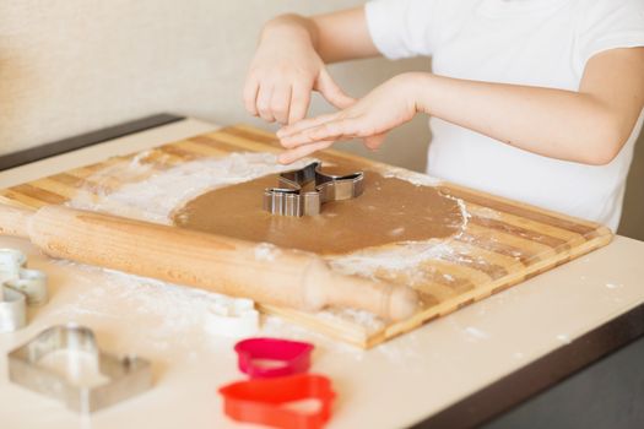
[request] Estimate, in the real 3D scene, the distance from the red plastic cookie cutter at (272,352) to the rolled dough at (335,220). (Unit: centimeters)
[reply] approx. 22.6 centimeters
[request] Under 68 centimeters from the camera, the rolled dough? Reply YES or NO.
[reply] NO
[request] how far apart pixel (146,284) and pixel (285,314)
(Unit: centimeters)
[reply] approx. 12.1 centimeters
[request] What's the z-distance of the red plastic cookie cutter at (272,352) from the camera in centimeters?
[reply] approx. 107.4 centimeters
[request] How far back from the lens is pixel (146,284) in centimeters?
[reply] approx. 117.0 centimeters
[request] How far is pixel (285,314) from where the picture was taken in centimeters?
[reply] approx. 111.9 centimeters
